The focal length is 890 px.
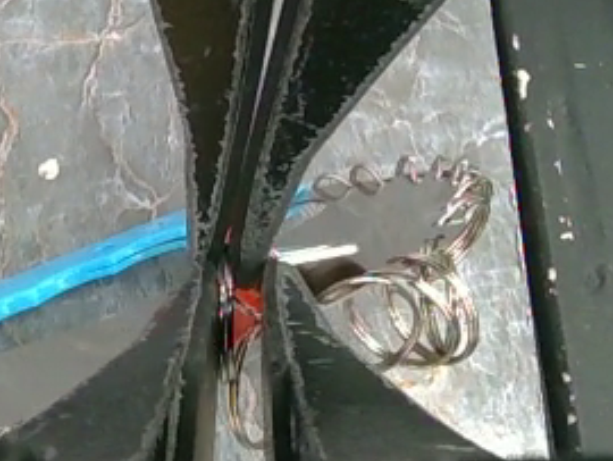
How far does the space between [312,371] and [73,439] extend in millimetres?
30

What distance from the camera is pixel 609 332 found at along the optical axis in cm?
26.9

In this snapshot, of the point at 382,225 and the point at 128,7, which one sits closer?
the point at 382,225

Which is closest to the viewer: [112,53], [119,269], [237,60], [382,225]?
[237,60]

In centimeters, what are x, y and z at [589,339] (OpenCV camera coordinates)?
(8.2, 3.1, 26.8)

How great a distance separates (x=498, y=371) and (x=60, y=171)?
0.146 m

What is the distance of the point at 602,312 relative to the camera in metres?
0.272

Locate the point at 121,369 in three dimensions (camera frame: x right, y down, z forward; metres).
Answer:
(-0.021, 0.015, 0.100)

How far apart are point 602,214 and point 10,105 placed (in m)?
0.195

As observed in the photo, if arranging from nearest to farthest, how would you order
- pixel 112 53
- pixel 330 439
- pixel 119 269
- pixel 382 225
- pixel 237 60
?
pixel 330 439
pixel 237 60
pixel 382 225
pixel 119 269
pixel 112 53

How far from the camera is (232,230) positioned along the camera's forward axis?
141mm

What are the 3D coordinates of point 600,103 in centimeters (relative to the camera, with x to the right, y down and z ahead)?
(9.9, -4.4, 30.7)

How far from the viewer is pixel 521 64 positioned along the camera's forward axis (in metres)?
0.312

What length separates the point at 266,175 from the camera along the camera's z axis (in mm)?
127

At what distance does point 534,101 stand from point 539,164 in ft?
0.083

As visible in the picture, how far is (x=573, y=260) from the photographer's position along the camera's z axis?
27.9 cm

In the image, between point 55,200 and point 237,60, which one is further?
point 55,200

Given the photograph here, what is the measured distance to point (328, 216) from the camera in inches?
7.14

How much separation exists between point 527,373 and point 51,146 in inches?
6.37

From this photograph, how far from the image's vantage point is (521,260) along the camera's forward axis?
0.279 m

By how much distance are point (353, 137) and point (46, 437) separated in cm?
22.5

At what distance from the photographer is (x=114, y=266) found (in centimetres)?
26.3

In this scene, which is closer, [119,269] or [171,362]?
[171,362]
